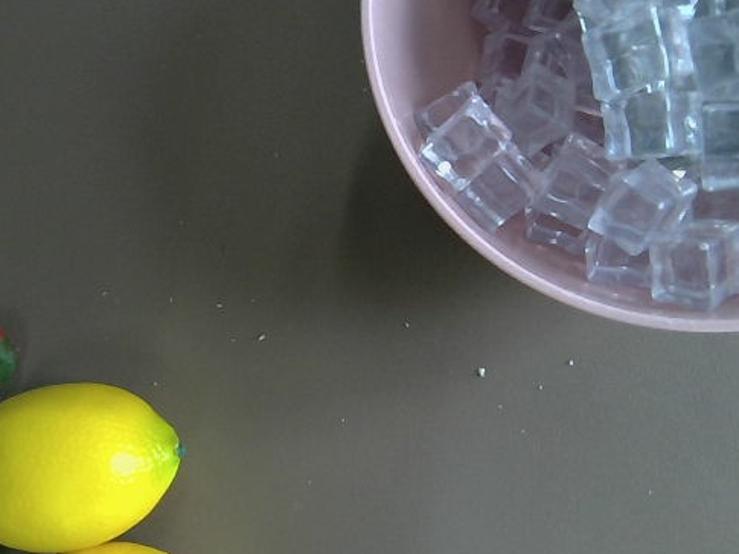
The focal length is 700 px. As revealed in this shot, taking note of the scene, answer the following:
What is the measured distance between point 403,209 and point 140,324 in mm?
130

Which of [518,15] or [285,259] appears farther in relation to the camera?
[285,259]

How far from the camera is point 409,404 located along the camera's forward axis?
30.4 centimetres

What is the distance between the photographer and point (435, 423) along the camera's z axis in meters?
0.302

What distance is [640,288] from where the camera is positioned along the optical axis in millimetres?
236

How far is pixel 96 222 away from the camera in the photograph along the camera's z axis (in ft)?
1.062

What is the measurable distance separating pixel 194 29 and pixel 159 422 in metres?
0.179

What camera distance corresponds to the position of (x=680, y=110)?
0.216 m

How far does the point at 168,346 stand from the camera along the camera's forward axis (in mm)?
317

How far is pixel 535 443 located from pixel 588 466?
2.3cm

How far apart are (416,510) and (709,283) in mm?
153

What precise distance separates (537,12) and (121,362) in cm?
23.0

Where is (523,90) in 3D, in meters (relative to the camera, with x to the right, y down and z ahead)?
(0.054, -0.065, 0.249)

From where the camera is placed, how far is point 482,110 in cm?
23.8

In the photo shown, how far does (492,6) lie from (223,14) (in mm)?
125

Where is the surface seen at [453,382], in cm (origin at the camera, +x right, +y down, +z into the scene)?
(3.6, 4.5, 30.3)

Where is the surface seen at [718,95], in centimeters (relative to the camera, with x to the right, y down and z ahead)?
(10.3, -5.4, 21.3)

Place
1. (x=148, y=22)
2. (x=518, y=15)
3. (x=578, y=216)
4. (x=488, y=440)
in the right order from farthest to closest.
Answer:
(x=148, y=22) > (x=488, y=440) > (x=518, y=15) > (x=578, y=216)

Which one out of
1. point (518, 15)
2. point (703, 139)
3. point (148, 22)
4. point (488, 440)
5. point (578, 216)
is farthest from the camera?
point (148, 22)

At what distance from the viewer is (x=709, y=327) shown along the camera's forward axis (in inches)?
7.93

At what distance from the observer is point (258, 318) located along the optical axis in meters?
0.313

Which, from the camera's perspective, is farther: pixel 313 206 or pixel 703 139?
pixel 313 206

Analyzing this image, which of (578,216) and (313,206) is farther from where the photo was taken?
(313,206)
